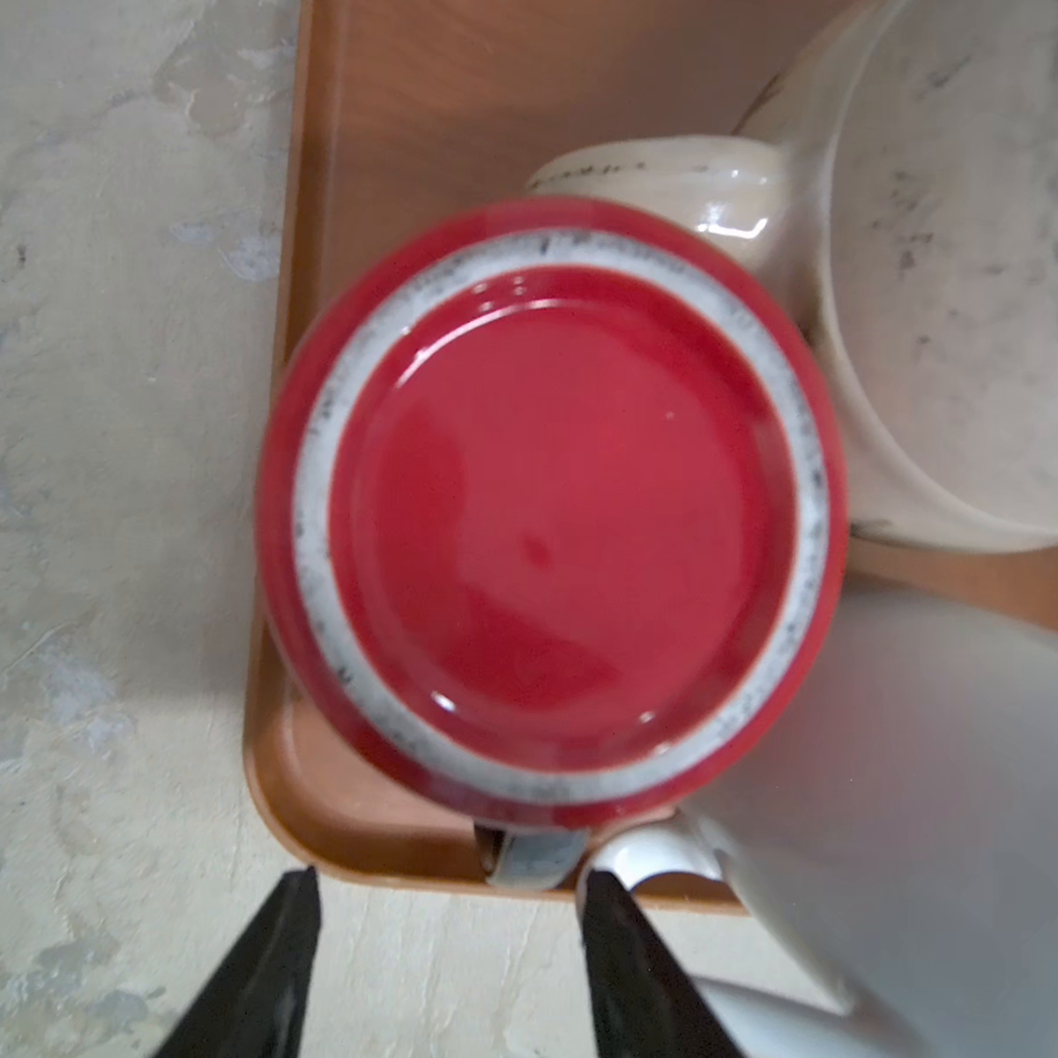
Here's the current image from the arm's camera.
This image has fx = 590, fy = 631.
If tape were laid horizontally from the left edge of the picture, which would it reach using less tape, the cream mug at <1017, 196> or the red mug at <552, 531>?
the red mug

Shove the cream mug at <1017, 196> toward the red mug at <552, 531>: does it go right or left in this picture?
left

